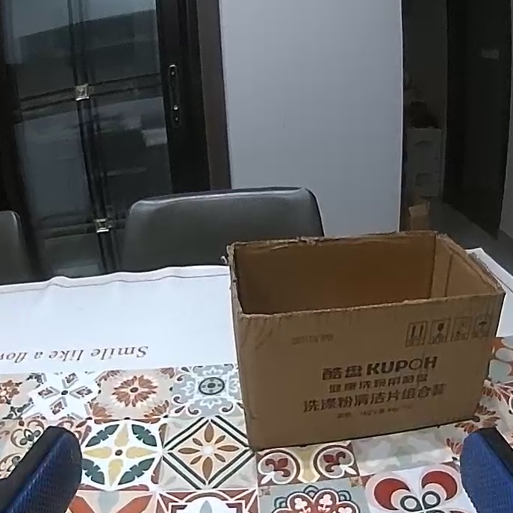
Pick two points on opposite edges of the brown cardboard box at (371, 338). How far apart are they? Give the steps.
True span ≈ 20.6 cm
Opposite edges: (360, 236), (382, 433)
Span in pixels = √((382 − 360)² + (433 − 236)²) = 198 px
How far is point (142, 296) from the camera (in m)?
0.721
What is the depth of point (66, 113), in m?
1.440
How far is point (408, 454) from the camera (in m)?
0.405
